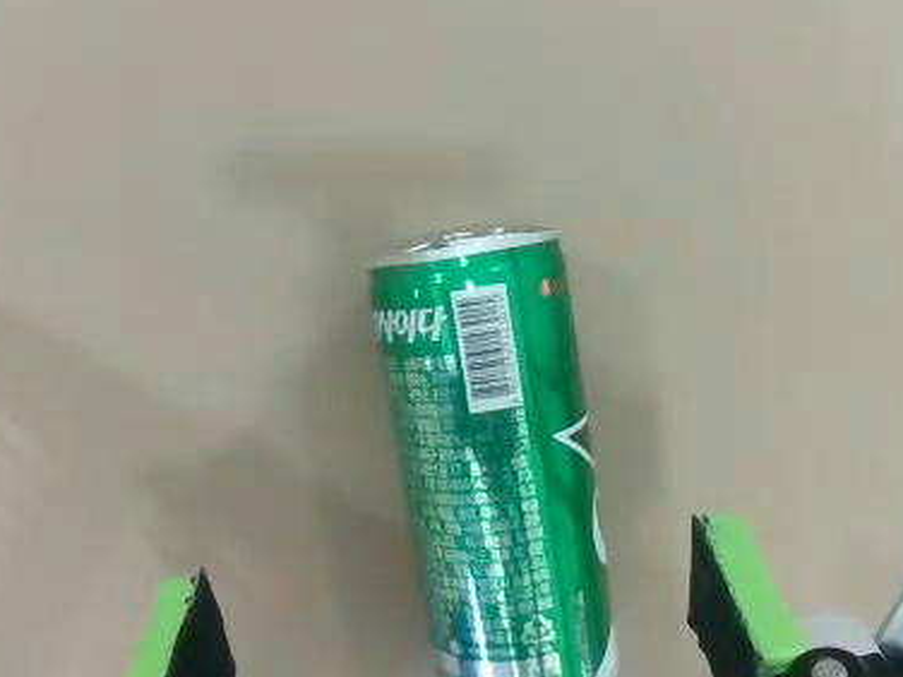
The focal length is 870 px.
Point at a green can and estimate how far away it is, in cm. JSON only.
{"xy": [471, 306], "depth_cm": 20.7}
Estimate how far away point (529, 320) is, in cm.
20.8
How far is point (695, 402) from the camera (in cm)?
26.6
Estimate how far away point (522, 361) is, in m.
0.209
